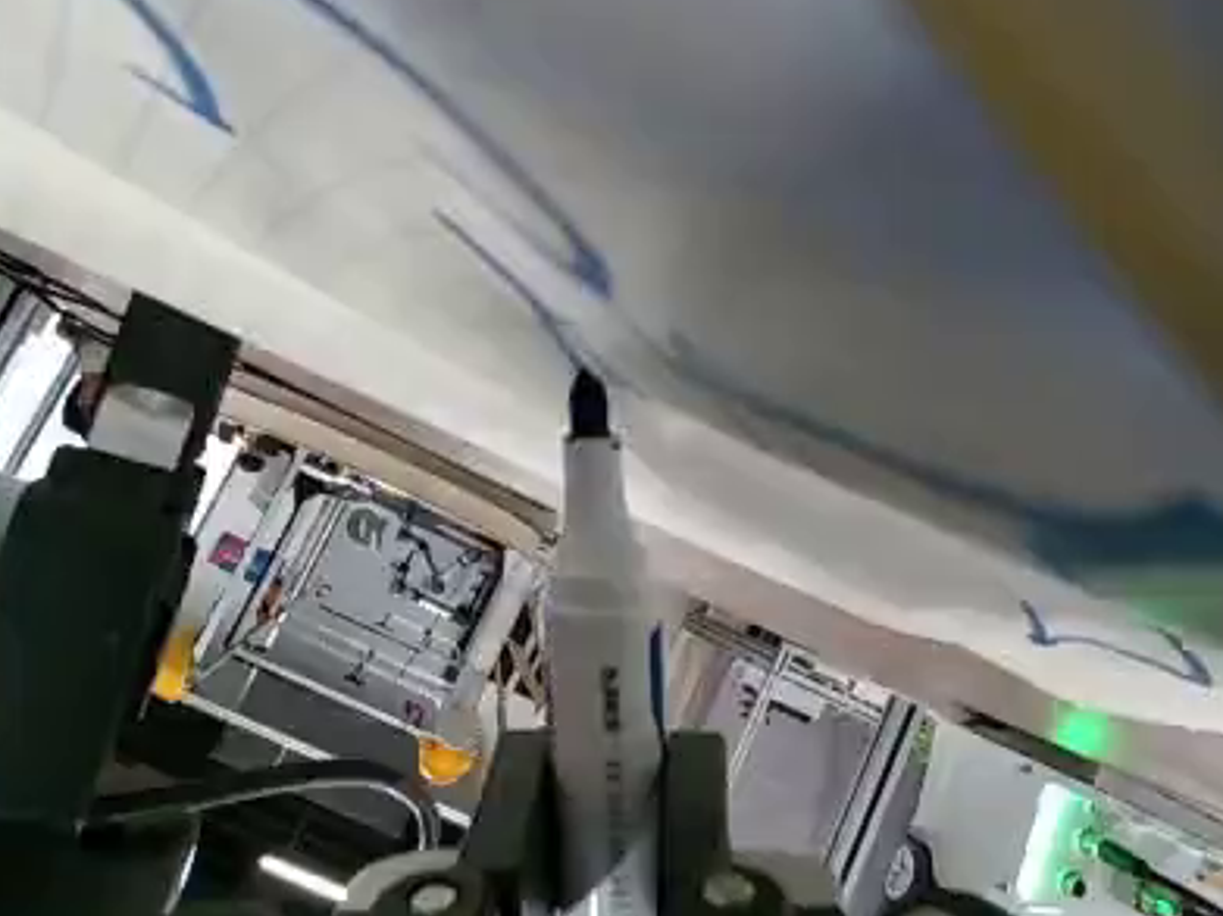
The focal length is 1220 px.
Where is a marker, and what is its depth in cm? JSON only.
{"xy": [602, 645], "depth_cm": 13.6}
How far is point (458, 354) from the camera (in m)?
0.135
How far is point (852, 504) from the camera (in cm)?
12.4
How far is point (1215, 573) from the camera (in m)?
0.093
